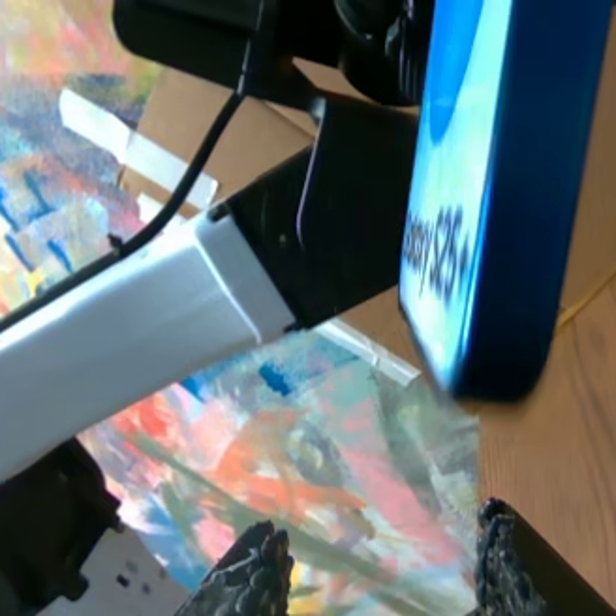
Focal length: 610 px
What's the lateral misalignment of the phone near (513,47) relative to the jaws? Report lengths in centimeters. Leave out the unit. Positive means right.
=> +1.3
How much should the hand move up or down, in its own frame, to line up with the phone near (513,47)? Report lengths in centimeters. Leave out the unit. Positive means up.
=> +7.2
